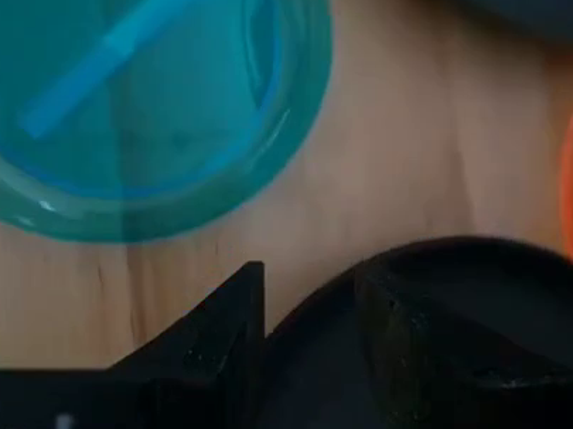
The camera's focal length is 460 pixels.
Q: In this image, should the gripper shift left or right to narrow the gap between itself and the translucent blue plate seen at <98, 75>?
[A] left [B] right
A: A
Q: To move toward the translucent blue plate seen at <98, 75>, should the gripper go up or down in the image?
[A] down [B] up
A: B
